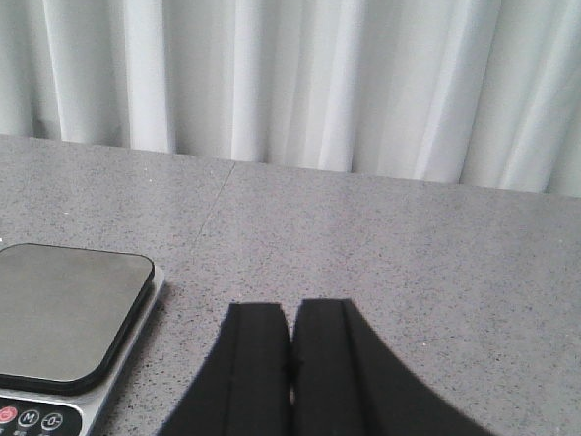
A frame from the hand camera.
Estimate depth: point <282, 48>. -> Around 65.2 cm.
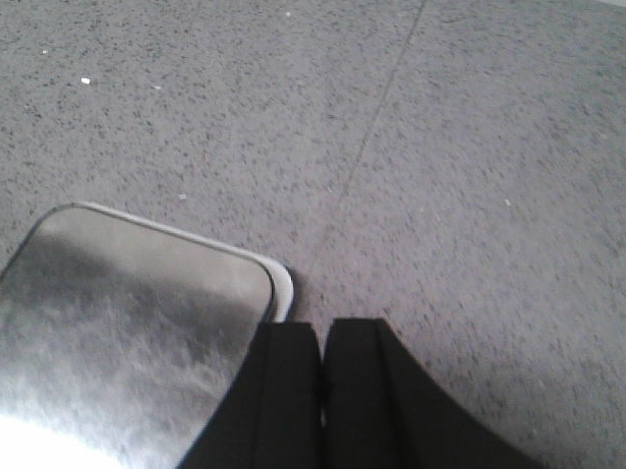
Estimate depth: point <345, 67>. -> Around 36.9 cm.
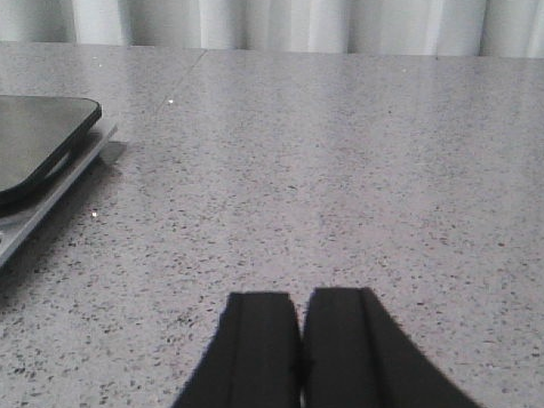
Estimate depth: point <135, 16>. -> Around 68.0 cm.
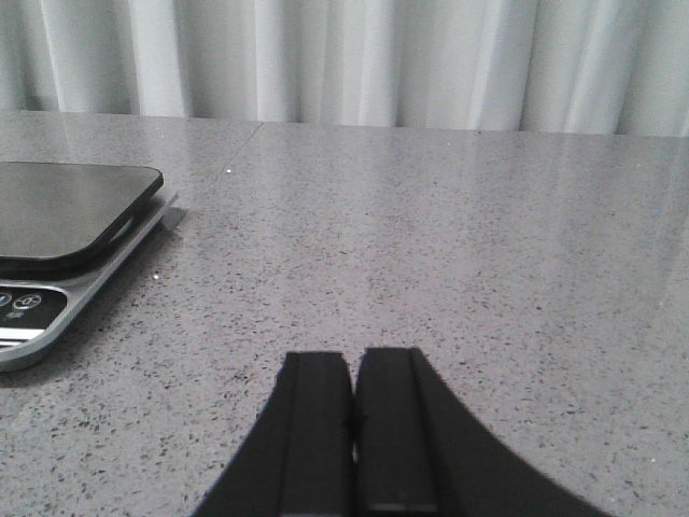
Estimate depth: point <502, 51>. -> Around 63.5 cm.
